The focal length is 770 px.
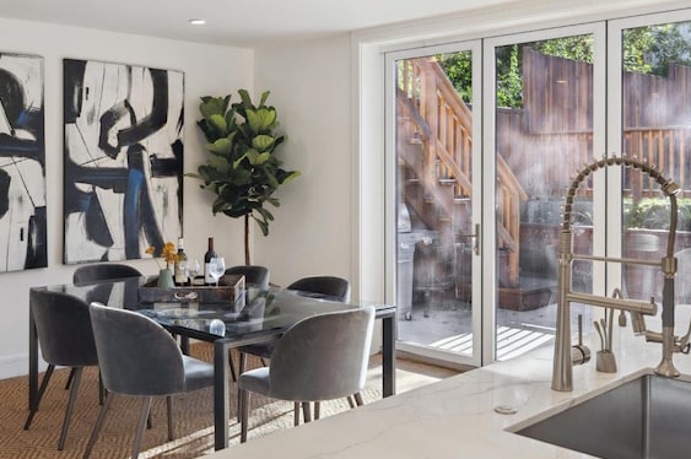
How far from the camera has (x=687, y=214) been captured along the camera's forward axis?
14.7ft

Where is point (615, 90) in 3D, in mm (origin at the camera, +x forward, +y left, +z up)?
(4736, -1664, 858)

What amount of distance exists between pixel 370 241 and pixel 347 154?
71 cm

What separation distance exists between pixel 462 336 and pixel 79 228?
300 cm

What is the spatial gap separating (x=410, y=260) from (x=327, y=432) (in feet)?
14.8

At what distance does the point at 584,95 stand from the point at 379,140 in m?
1.74

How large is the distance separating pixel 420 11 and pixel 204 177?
7.33 ft

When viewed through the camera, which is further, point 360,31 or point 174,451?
point 360,31

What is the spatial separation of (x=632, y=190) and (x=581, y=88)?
2.45 ft

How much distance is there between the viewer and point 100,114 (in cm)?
600

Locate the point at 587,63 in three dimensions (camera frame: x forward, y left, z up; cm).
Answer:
(489, -154, 106)

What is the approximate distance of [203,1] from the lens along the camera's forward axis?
197 inches

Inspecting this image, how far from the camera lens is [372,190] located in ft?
20.0

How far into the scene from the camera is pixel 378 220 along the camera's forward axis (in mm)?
6117

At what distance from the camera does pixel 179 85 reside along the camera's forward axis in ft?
21.1

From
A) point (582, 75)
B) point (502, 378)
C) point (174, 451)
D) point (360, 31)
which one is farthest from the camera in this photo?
point (360, 31)

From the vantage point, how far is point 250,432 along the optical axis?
4.29 m

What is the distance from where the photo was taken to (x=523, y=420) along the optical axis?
5.27ft

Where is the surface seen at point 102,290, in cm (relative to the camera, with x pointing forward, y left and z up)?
(451, 140, -35)

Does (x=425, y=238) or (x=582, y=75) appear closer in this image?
(x=582, y=75)

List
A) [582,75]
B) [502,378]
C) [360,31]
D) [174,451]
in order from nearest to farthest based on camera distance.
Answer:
[502,378] < [174,451] < [582,75] < [360,31]

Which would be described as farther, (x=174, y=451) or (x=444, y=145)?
(x=444, y=145)

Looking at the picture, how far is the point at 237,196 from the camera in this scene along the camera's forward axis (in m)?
6.25
